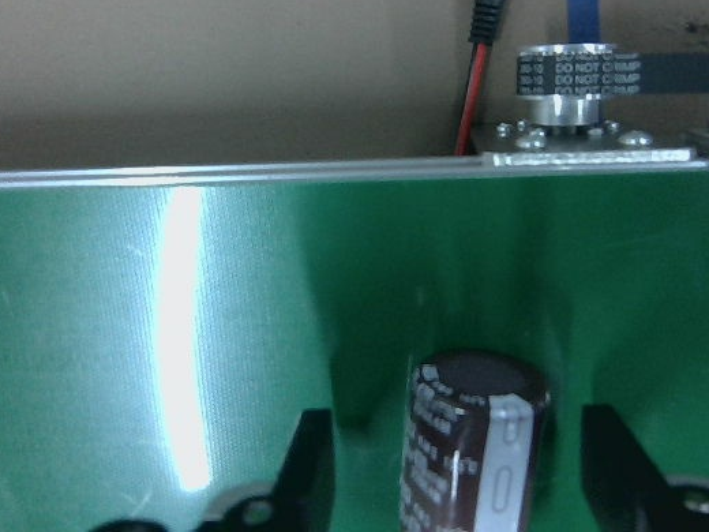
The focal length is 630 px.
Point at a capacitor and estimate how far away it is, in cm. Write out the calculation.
Position in the image: (476, 452)
Opposite edges: (404, 437), (536, 450)
Span in the image = √((536 − 404)² + (450 − 437)²) = 133 px
True span ≈ 2.9 cm
Depth = focal length × true span / span in the image = 630 × 2.9 / 133 = 13.7 cm
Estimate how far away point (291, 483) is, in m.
0.12
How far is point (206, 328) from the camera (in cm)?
15.4
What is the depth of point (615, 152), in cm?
14.3
